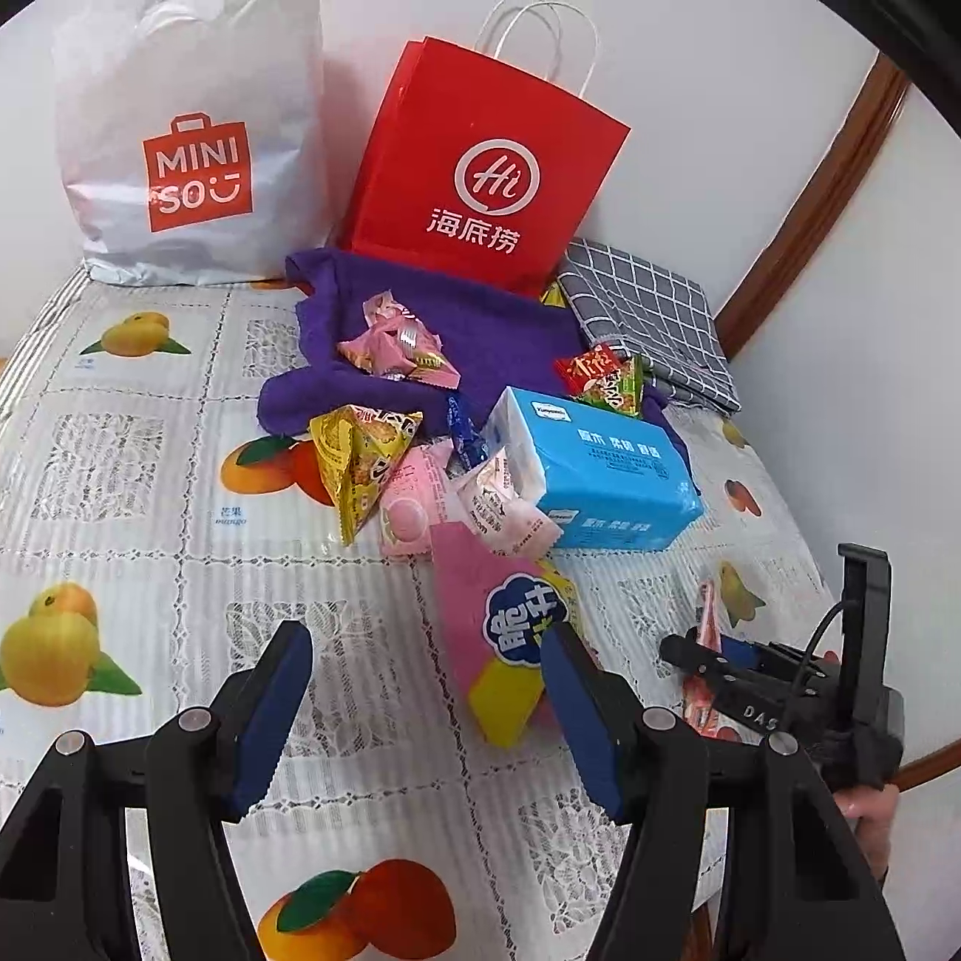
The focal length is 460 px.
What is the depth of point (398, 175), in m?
0.329
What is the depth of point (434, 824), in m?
0.169
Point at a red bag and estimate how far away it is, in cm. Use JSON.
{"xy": [485, 165], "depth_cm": 32.9}
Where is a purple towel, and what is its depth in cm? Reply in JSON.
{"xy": [501, 338], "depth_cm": 43.6}
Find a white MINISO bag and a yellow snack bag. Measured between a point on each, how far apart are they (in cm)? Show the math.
White MINISO bag: pixel (168, 168), depth ≈ 24.1 cm
Yellow snack bag: pixel (361, 445), depth ≈ 22.1 cm
Gap in the image plane ≈ 30.1 cm
Depth gap = 24.1 - 22.1 = 2.0 cm
Distance = √(gap in the image plane² + depth gap²) = √(30.1² + 2.0²) = 30.2 cm
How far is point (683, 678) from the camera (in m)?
0.261
